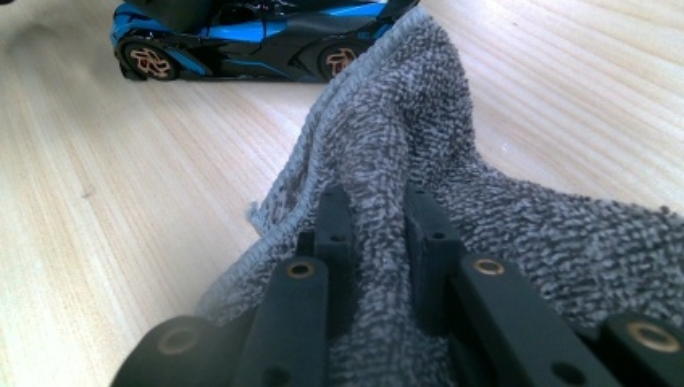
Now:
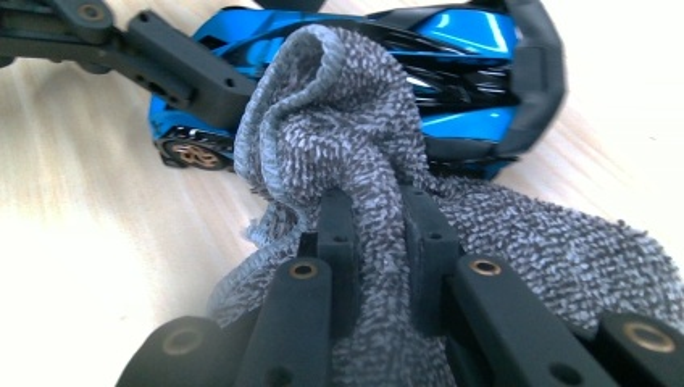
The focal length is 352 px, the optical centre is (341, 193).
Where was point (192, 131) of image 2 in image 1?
[149, 32]
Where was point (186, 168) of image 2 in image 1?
[144, 80]
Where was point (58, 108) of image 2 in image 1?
[25, 55]
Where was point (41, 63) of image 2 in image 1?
[4, 23]
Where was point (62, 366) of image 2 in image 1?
[39, 238]
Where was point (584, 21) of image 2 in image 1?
out of view
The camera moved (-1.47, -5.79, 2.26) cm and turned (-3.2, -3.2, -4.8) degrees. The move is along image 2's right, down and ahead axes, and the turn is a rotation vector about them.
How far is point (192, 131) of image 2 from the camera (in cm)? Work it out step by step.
Same point in image 1: (149, 32)
Lens distortion: small
With the camera's turn undone = (149, 32) rotated by (3.2, 3.2, 4.8) degrees = (184, -2)
Disparity in y = -2 - 131 = -133 px
Pixels from centre = -2 - 193 = -195 px
Depth = (focal length * move down - pixels from centre * move ahead) / disparity = (352 * (-5.79) - (-195) * 2.26) / (-133) = (-2038.08 - (-440.7)) / (-133) = -1597.38 / (-133) = 12.0 cm
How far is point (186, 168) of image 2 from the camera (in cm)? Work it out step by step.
Same point in image 1: (144, 80)
Lens distortion: small
With the camera's turn undone = (144, 80) rotated by (3.2, 3.2, 4.8) degrees = (176, 46)
Disparity in y = 46 - 168 = -122 px
Pixels from centre = 46 - 193 = -147 px
Depth = (focal length * move down - pixels from centre * move ahead) / disparity = (352 * (-5.79) - (-147) * 2.26) / (-122) = (-2038.08 - (-332.22)) / (-122) = -1705.86 / (-122) = 14.0 cm
